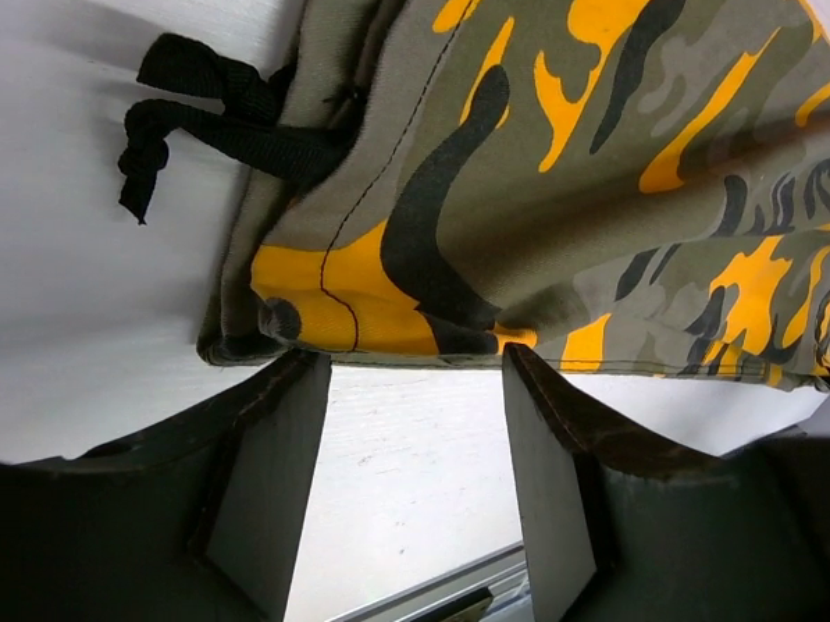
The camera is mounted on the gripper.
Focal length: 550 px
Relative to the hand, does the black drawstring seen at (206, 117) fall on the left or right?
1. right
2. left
2
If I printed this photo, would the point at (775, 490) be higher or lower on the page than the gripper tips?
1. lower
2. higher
1
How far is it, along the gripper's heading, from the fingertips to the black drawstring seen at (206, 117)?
1.5cm
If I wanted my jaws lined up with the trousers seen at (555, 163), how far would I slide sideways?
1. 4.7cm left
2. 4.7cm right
2
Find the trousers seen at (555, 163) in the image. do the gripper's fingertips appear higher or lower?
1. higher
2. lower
2
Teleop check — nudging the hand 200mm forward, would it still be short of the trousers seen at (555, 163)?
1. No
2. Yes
1
